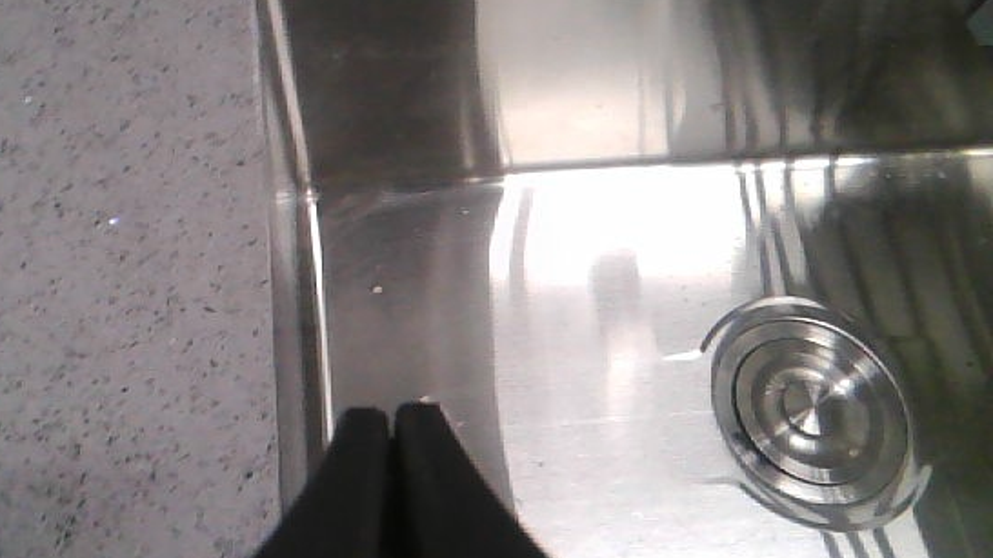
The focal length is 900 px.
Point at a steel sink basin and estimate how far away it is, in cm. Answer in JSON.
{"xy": [635, 189], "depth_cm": 56.9}
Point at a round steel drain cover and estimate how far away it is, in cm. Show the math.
Pixel: (813, 415)
Edges: (762, 301), (860, 520)
Size in the image = √((860 − 762)² + (520 − 301)²) = 240 px
Real size ≈ 13.0 cm
Distance = focal length × real size ÷ size in the image = 900 × 13.0 ÷ 240 = 48.8 cm
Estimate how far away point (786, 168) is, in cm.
58.1
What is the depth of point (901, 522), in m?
0.489
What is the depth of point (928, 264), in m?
0.558
